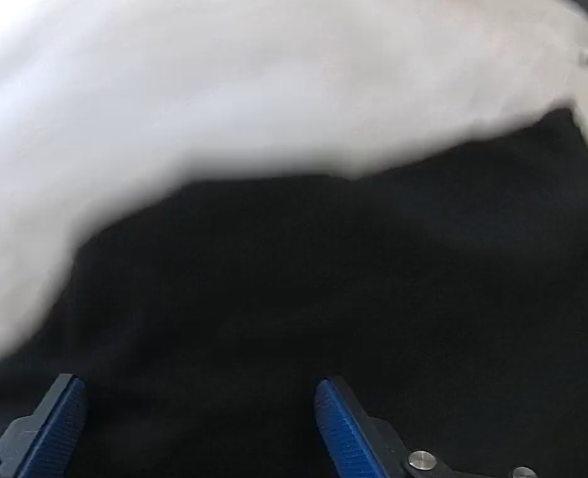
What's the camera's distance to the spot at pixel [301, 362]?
14.7 cm
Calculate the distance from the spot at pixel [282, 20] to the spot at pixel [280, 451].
36.4 cm
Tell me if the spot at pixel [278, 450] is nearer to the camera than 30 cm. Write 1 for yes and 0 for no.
1
